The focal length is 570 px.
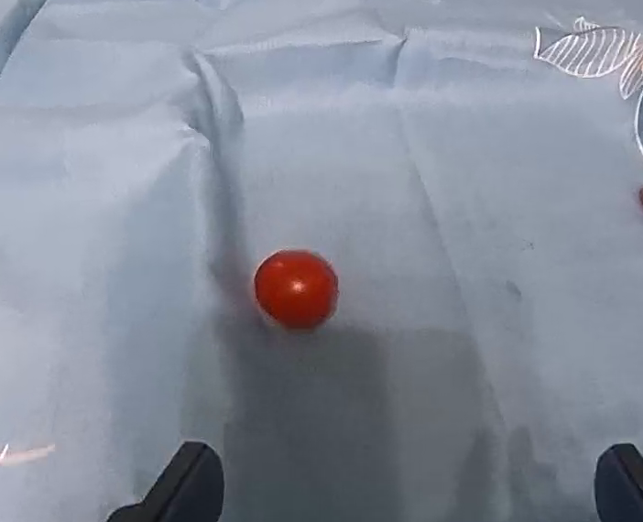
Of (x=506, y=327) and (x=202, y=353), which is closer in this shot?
(x=202, y=353)

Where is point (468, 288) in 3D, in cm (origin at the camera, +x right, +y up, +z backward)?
(5.8, -1.1, -21.6)

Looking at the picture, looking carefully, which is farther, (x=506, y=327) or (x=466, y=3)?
(x=466, y=3)

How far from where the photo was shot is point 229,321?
6.56 inches

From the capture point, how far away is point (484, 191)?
25.2 centimetres

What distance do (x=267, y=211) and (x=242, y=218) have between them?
0.037ft

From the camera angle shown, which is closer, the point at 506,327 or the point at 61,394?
the point at 61,394

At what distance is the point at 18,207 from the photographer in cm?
22.2

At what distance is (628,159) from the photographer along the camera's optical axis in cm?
27.9

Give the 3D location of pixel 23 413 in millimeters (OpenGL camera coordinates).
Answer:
(-105, -49, -170)

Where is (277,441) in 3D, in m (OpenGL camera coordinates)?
(-0.014, -0.055, -0.167)

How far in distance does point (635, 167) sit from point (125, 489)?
0.29 metres

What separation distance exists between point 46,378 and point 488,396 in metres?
0.16

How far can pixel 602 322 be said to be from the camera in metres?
0.21

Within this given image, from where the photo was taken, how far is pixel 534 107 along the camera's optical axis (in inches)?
11.57

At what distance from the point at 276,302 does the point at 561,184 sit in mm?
159

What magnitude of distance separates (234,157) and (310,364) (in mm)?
110

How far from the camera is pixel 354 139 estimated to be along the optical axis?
0.27 metres

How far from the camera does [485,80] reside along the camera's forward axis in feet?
0.96

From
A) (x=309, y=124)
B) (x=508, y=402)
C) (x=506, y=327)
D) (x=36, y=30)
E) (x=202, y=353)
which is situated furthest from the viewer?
(x=36, y=30)

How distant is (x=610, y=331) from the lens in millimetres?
204

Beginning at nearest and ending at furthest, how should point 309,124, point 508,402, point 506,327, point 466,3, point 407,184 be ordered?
1. point 508,402
2. point 506,327
3. point 407,184
4. point 309,124
5. point 466,3

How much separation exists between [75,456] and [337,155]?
0.564 feet
